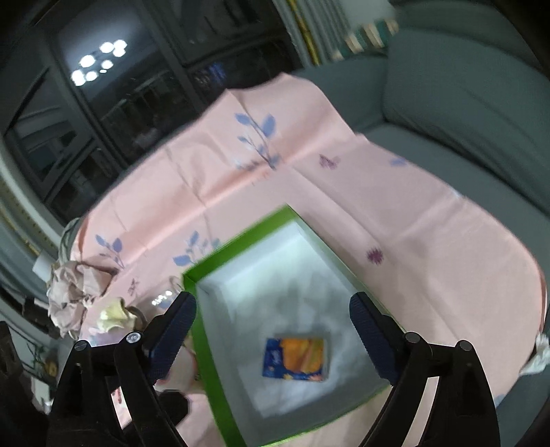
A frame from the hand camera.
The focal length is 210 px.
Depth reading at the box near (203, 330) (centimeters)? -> 25.4 centimetres.
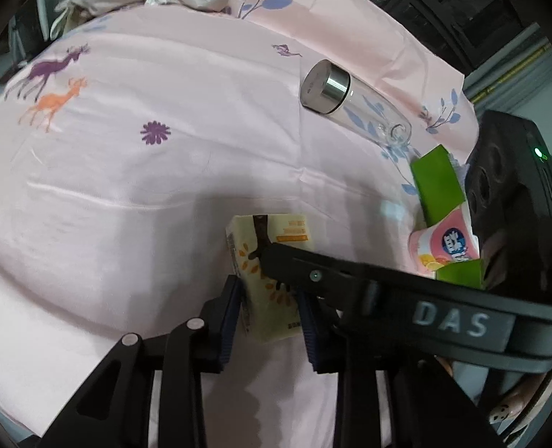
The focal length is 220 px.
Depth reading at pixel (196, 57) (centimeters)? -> 18.9 centimetres.
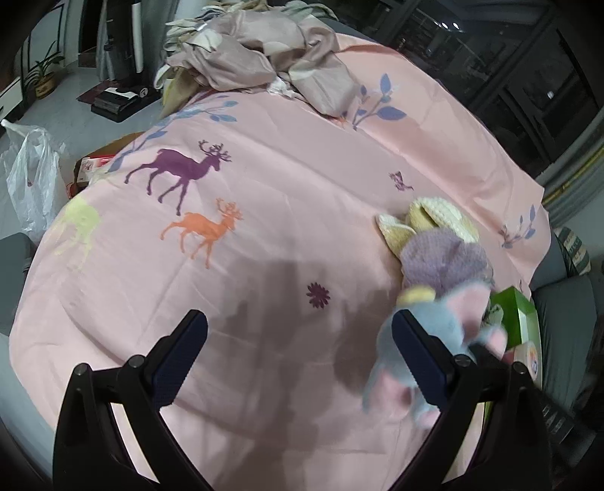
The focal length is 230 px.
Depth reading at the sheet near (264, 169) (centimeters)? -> 26.0 centimetres.
